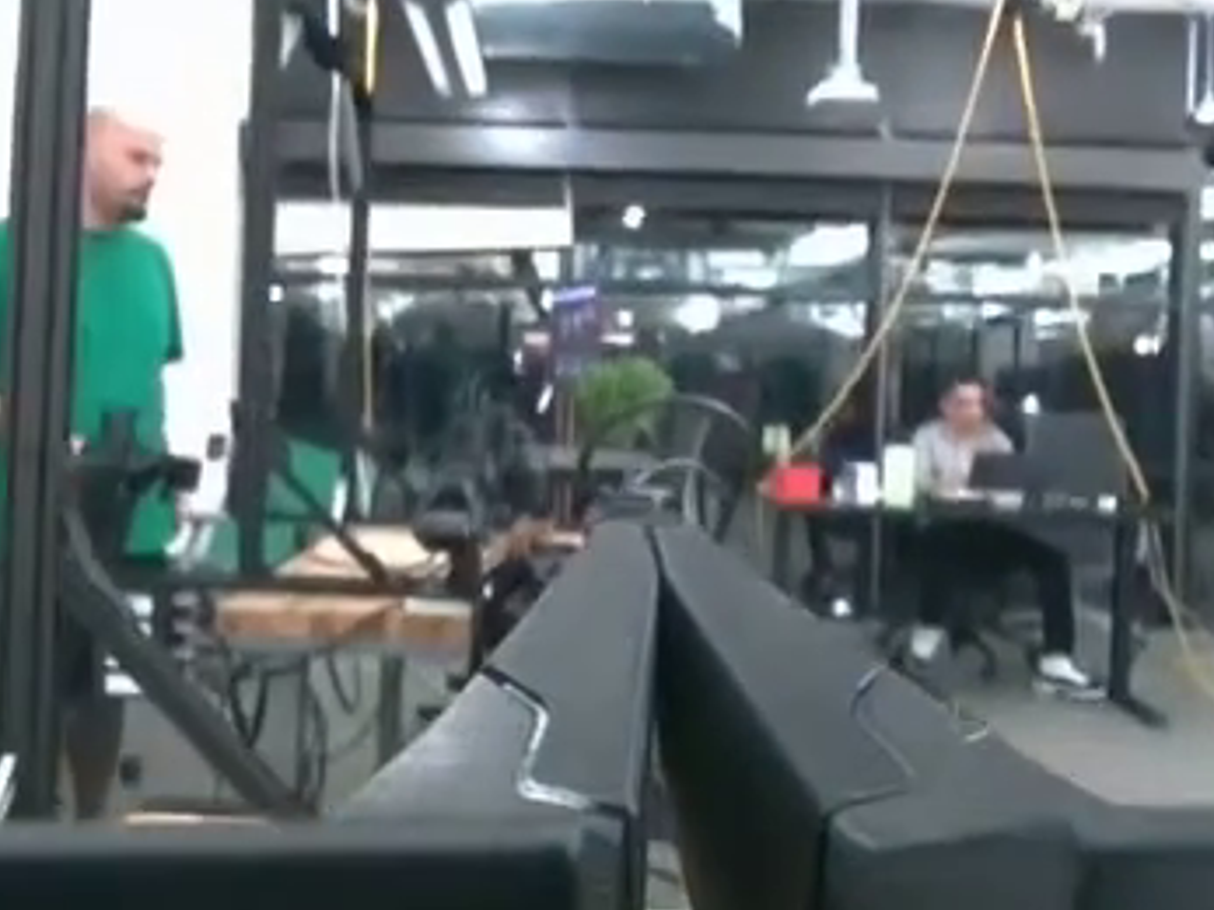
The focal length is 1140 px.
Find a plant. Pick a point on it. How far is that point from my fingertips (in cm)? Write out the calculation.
Where the fingertips would meet: pixel (671, 584), depth ≈ 10.9 cm
Plant: pixel (624, 386), depth ≈ 270.6 cm
Forward = object depth - fingertip depth = 270.6 - 10.9 = 259.7 cm
Right of the fingertips ≈ 14.1 cm
Down from the fingertips ≈ -2.6 cm
Total distance = √(forward² + right² + down²) = √(259.7² + 14.1² + (-2.6)²) = 260.1 cm
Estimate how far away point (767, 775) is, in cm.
7.0
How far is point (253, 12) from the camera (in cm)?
389.4
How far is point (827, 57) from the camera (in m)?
4.508
